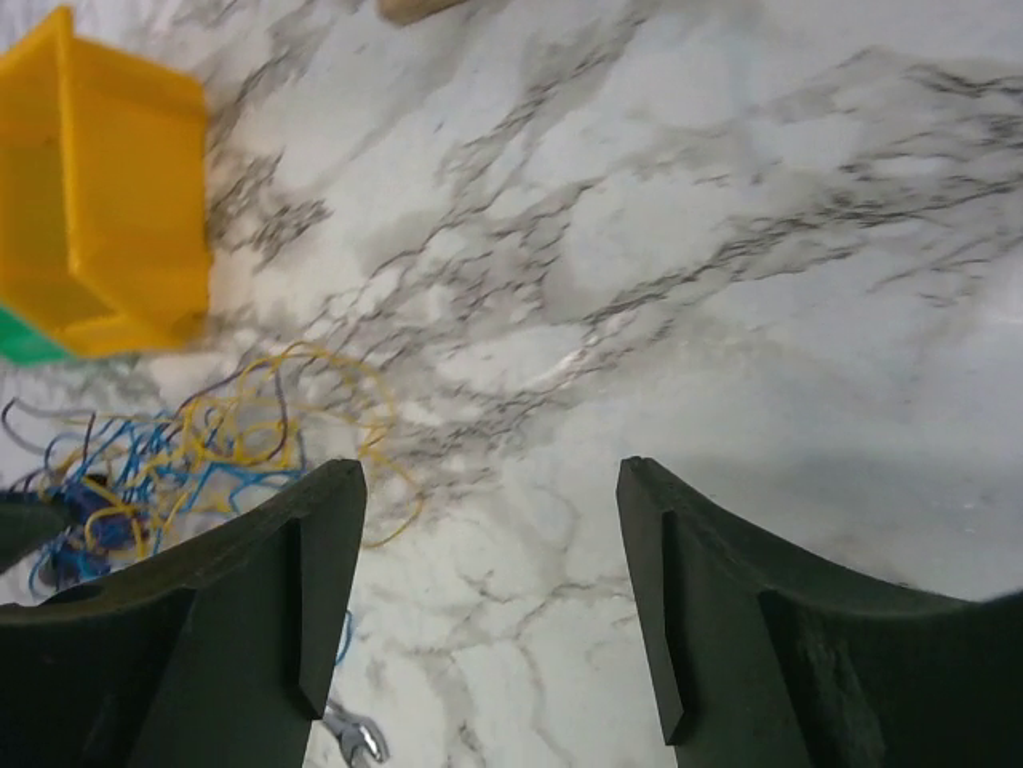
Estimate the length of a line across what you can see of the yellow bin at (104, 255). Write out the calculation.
True span ≈ 18.1 cm
Edges: (105, 48), (105, 354)
Span in pixels = 354 − 48 = 306 px
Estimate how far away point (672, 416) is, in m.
0.223
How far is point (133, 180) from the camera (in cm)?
35.1
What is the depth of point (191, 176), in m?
0.384
